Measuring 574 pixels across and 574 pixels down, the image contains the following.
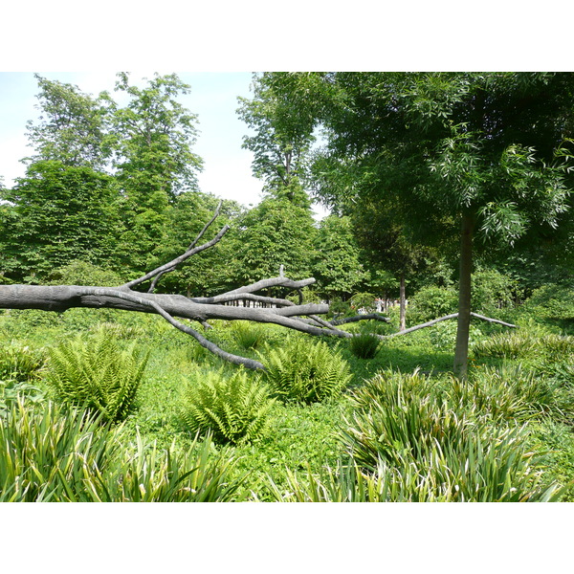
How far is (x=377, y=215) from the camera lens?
18.6 feet

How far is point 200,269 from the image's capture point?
9.08 meters

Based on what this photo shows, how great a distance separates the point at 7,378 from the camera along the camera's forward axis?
3260 millimetres

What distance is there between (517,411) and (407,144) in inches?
112

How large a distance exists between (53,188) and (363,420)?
8.17m

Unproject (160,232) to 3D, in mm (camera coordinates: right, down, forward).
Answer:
(-3644, -1554, 8859)

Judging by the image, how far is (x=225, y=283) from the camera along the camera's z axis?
30.9 ft

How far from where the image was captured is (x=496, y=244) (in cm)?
402

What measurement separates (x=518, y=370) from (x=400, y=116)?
135 inches

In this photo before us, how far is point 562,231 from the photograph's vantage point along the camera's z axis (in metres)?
3.56

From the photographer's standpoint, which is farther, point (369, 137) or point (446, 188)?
point (369, 137)

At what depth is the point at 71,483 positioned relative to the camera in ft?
4.59

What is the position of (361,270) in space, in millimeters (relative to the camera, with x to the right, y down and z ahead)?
(3037, -686, 12625)

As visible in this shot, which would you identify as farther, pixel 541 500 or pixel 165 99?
pixel 165 99

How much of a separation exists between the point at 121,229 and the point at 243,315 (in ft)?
21.9

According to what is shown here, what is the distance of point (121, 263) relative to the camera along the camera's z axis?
8.73 meters

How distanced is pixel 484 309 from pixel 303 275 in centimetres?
565

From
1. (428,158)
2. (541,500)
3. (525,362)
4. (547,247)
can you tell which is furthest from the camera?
(525,362)

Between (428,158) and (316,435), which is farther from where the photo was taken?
(428,158)

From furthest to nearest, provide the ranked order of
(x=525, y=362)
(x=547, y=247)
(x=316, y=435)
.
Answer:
1. (x=525, y=362)
2. (x=547, y=247)
3. (x=316, y=435)

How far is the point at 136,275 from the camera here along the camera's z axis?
8.68 metres

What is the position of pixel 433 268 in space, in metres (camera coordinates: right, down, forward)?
(4.80, -0.61, 10.08)

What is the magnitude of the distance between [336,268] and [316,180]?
26.7ft
